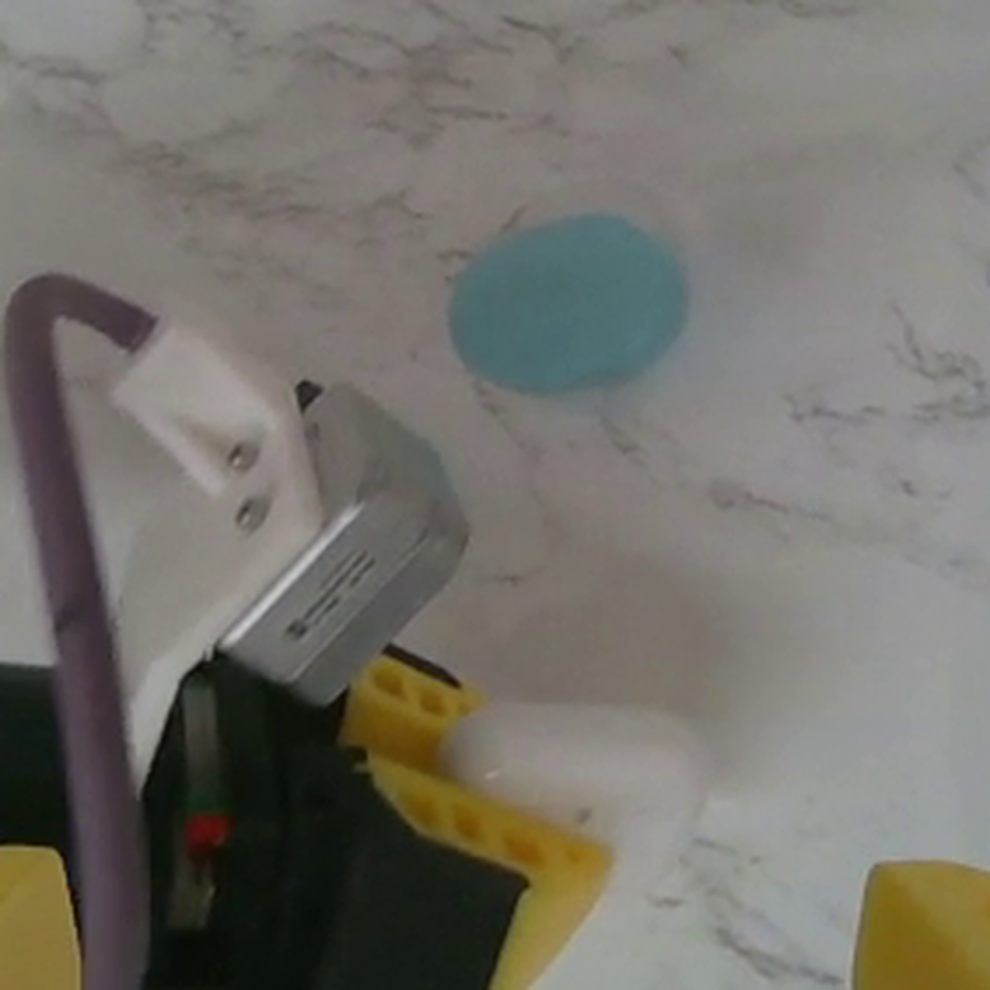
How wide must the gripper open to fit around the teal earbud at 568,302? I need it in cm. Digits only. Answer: 6.2
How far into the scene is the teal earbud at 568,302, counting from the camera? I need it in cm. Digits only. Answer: 35.3
